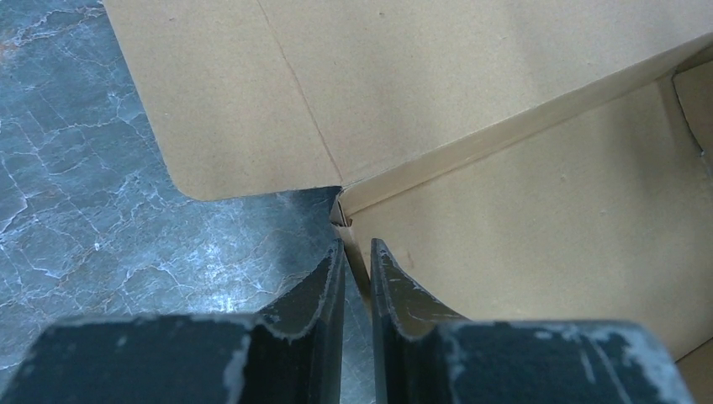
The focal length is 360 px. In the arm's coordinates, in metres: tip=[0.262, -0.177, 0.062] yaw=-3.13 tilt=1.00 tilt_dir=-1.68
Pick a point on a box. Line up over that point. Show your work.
Box: at (367, 96)
Spot straight below the gripper: (341, 246)
Offset right in the image: about 0.005 m
Offset up in the image: about 0.064 m
Image right, in the arm's axes = (cos(yaw), sin(yaw)) = (cos(-3.13), sin(-3.13)) = (-1.000, -0.012)
Image up, in the arm's axes = (-sin(yaw), cos(yaw)) = (0.012, -1.000)
Move = offset right * image right + offset up * image up = 0.005 * (-1.000, -0.012) + 0.064 * (0.012, -1.000) = (-0.004, -0.064) m
Goal = tip + move = (0.262, -0.177) + (-0.004, -0.064) = (0.258, -0.241) m
Length of the move = sqrt((-0.004)^2 + (-0.064)^2) = 0.064 m
Lined up already (within 0.02 m)? 0.064 >= 0.02, so no
